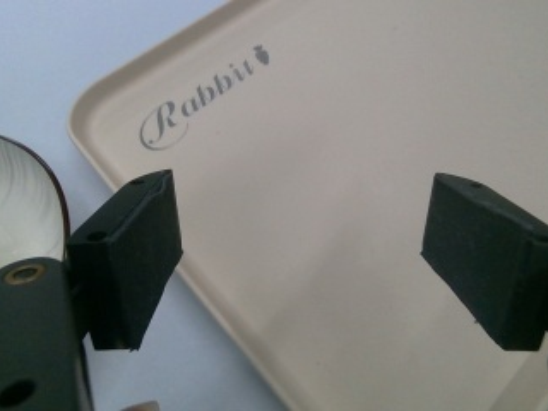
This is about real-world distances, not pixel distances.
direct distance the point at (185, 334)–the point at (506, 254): 13cm
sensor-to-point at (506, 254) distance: 8cm
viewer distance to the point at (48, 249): 17cm
